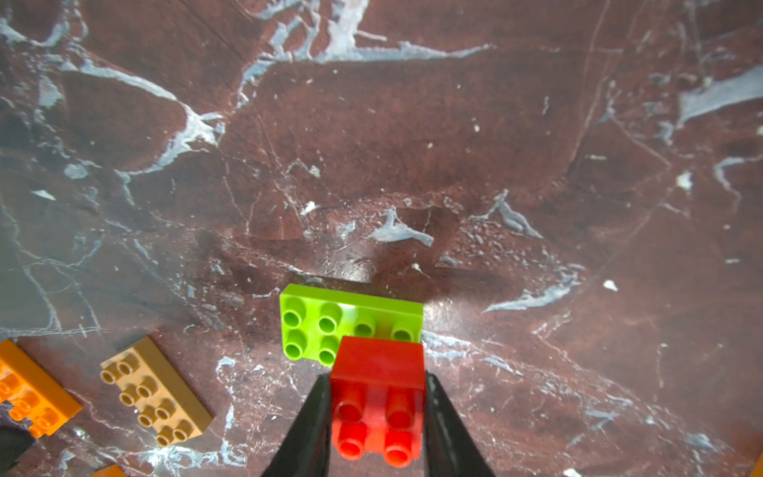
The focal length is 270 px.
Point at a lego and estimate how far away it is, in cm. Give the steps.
Pixel: (149, 383)
Edges: (120, 352), (189, 438)
Size in pixels = sqrt((189 - 120)^2 + (438 - 352)^2) = 110 px
Physical size: about 6.1 cm
Distance = focal length * physical size / size in pixels = 270 * 6.1 / 110 = 15.0 cm
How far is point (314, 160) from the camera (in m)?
0.109
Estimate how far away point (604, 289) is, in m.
0.106
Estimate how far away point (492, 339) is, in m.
0.121
